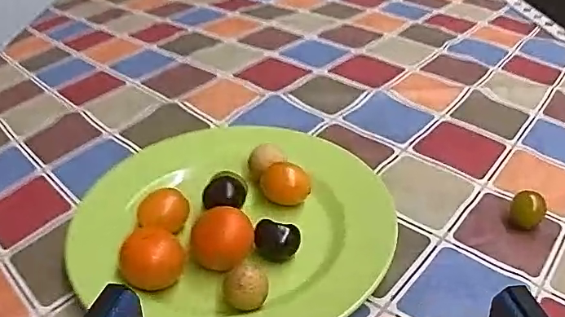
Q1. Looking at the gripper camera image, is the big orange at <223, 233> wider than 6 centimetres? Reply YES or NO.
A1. NO

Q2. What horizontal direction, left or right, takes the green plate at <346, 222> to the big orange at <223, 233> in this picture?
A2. left

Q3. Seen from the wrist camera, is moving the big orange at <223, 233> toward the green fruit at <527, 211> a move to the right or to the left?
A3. right

